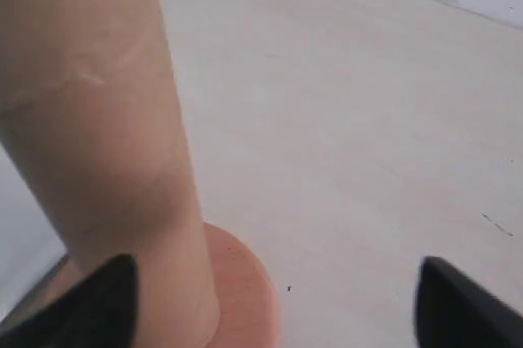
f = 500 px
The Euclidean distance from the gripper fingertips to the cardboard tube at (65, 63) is 7.0 centimetres.
